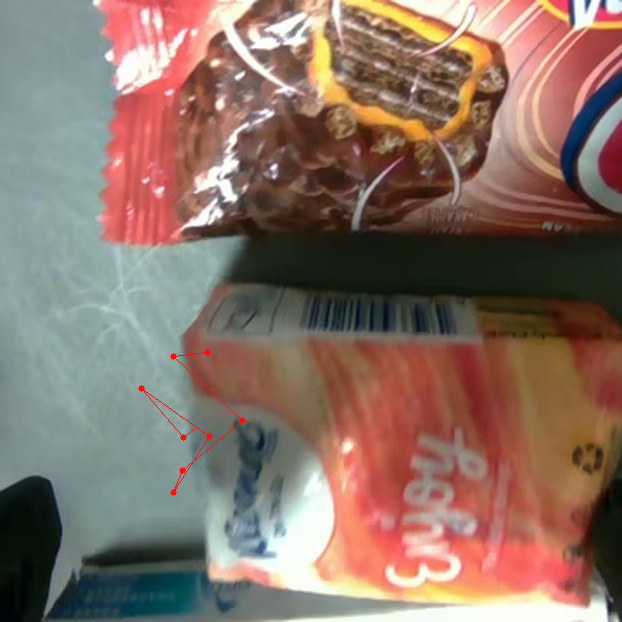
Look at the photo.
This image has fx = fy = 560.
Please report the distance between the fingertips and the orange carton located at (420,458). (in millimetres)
21 millimeters

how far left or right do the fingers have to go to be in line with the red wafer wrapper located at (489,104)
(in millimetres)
Right 26 millimeters

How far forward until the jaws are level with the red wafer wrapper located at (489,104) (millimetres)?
18 millimeters

